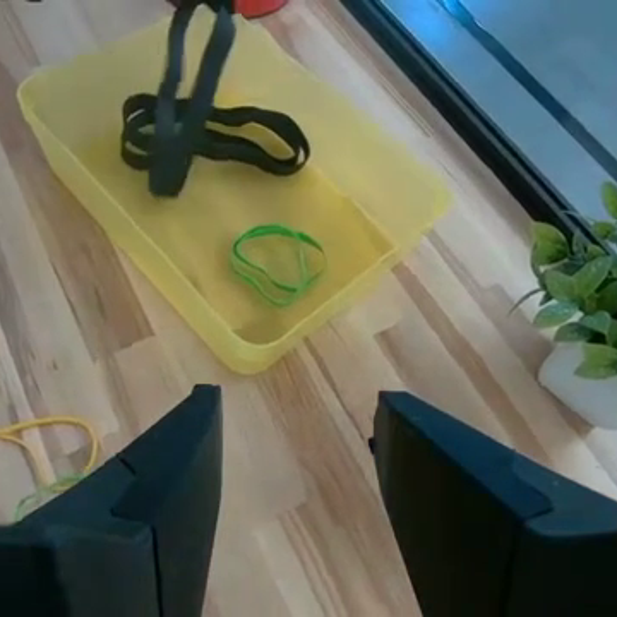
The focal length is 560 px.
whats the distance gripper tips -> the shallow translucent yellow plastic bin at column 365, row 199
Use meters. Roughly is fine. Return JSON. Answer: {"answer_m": 0.34}
